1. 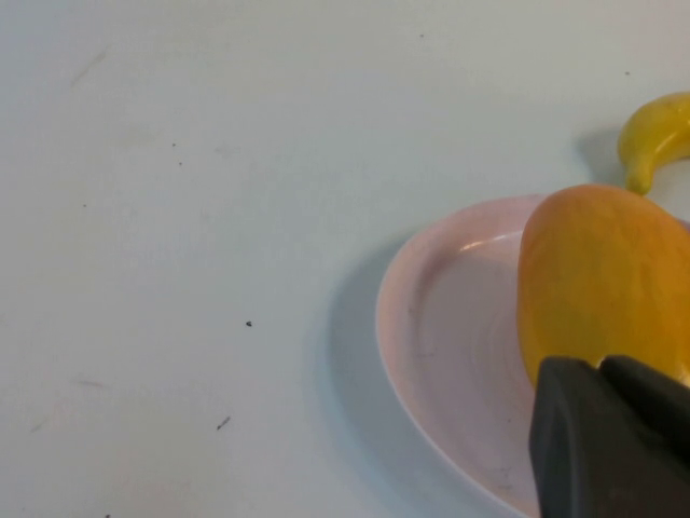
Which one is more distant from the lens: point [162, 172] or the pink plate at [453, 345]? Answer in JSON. {"value": "point [162, 172]"}
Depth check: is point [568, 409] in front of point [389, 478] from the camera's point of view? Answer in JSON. {"value": true}
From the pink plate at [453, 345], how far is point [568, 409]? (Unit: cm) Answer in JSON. {"value_cm": 18.4}
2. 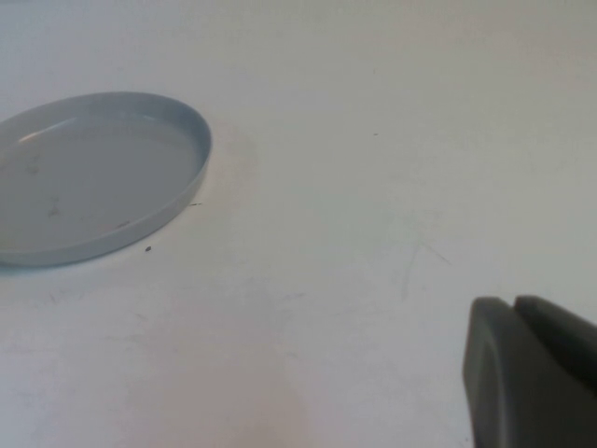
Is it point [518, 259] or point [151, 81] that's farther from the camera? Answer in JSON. {"value": "point [151, 81]"}
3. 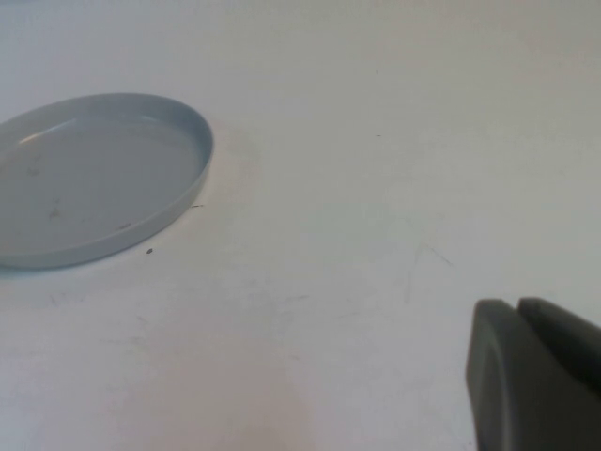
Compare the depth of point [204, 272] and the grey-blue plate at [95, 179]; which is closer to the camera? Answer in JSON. {"value": "point [204, 272]"}
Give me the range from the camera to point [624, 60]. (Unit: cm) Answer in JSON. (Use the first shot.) {"value_cm": 48.7}
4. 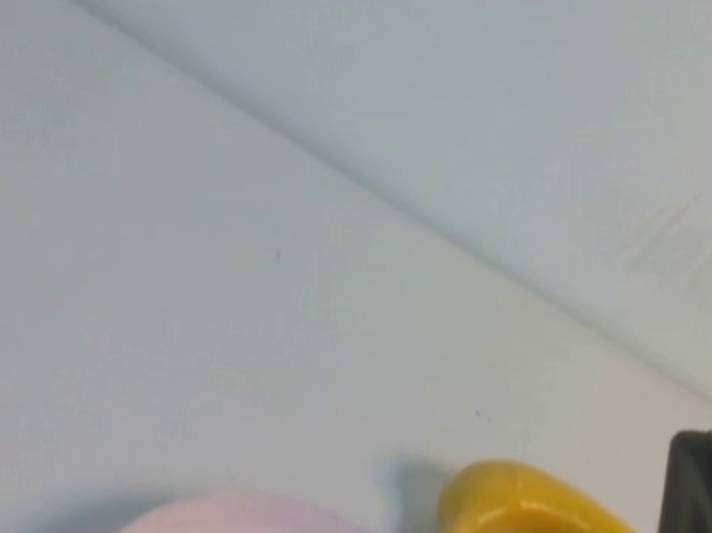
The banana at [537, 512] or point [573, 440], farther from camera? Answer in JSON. {"value": "point [573, 440]"}
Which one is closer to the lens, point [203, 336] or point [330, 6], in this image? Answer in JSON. {"value": "point [203, 336]"}
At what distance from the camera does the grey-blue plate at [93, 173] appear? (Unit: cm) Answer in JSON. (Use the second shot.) {"value_cm": 42.1}
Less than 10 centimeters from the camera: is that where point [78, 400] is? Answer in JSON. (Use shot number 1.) {"value": false}
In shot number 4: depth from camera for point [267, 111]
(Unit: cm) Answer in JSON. {"value_cm": 76.4}
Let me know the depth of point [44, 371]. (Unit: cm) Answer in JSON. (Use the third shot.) {"value_cm": 28.8}
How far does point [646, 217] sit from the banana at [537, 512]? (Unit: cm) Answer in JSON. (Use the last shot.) {"value_cm": 44.2}
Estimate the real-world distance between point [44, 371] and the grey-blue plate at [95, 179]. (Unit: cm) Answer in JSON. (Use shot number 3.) {"value_cm": 16.8}
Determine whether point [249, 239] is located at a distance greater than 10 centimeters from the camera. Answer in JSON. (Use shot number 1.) {"value": true}
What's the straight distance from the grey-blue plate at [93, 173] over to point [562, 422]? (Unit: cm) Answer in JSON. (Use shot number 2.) {"value_cm": 40.1}
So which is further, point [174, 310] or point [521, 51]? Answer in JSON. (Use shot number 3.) {"value": "point [521, 51]"}
